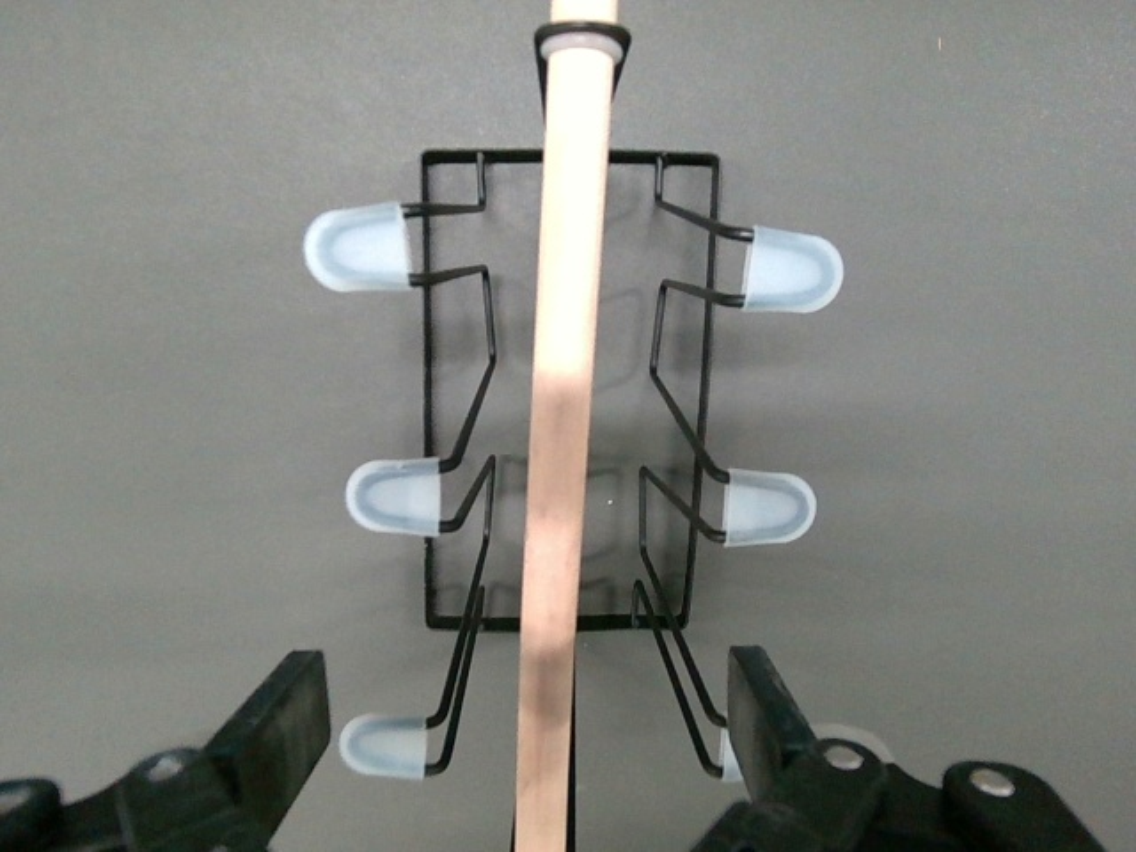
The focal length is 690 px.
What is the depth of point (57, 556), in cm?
33.5
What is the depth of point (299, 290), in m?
0.312
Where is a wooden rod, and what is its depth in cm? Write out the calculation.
Pixel: (577, 98)
Edges: (530, 448), (587, 451)
Span in the image = √((587 - 530)² + (451 - 448)²) = 57 px
Real span ≈ 1.2 cm
Depth = focal length · real span / span in the image = 690 · 1.2 / 57 = 14.5 cm
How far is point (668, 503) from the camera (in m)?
0.337
